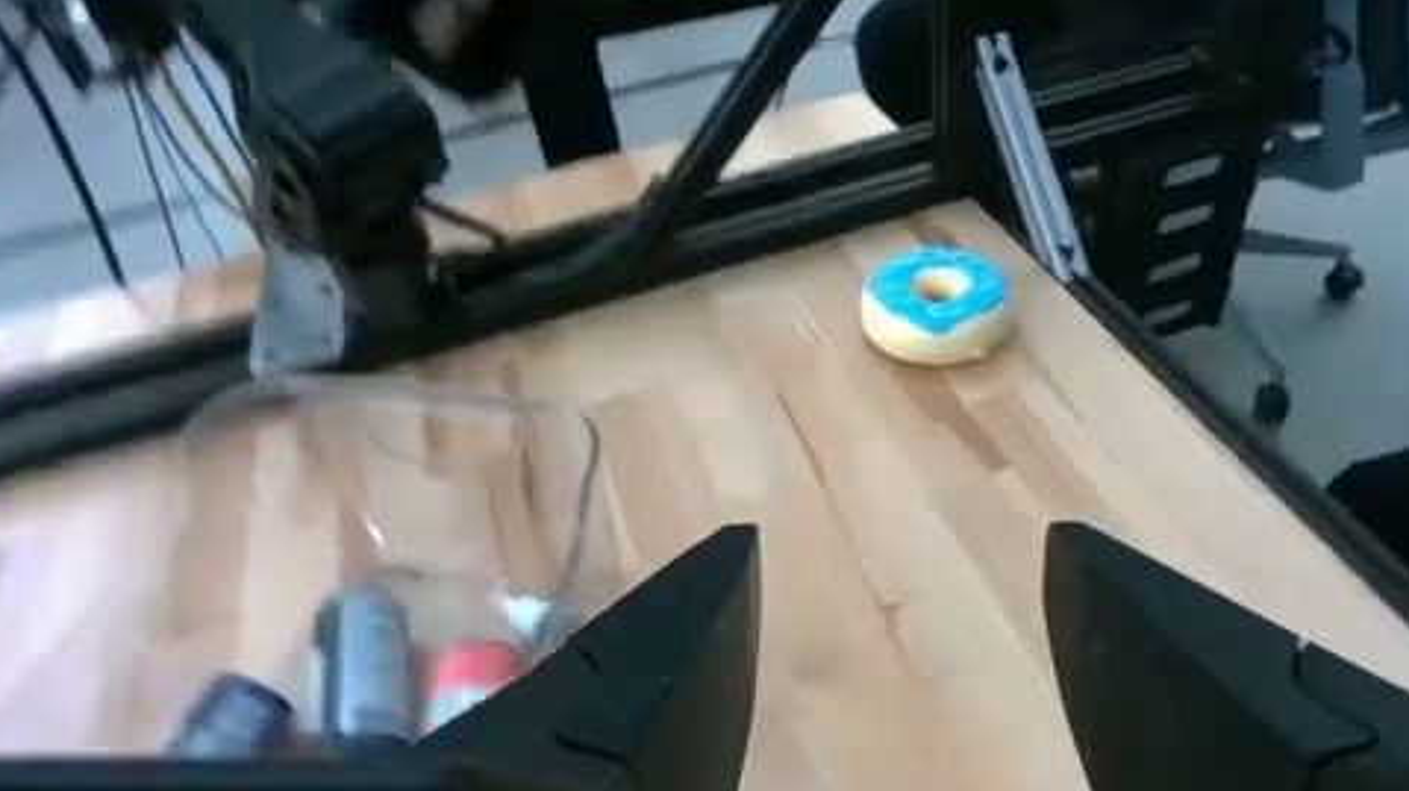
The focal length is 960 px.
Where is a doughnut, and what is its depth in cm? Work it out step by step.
Location: (936, 295)
Edge pixels: (863, 307), (1007, 307)
Size in the image = 1007 - 863 = 144 px
True size ≈ 7.6 cm
Depth = focal length * true size / size in the image = 960 * 7.6 / 144 = 50.7 cm
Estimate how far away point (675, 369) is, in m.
0.527
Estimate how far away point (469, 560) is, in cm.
43.8
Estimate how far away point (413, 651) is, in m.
0.397
